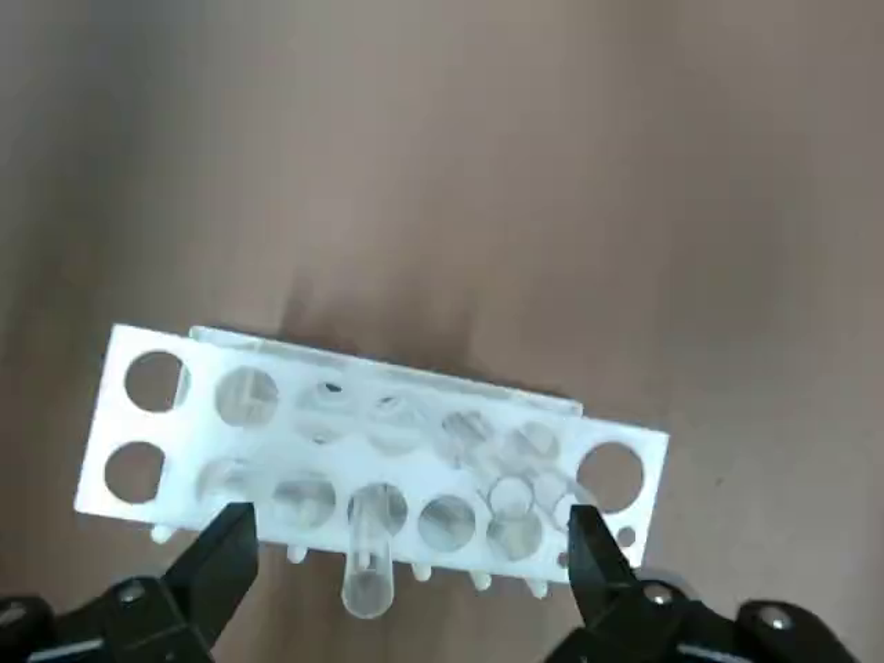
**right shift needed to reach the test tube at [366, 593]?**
no

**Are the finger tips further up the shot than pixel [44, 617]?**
yes

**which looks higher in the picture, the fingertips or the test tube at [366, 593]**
the fingertips

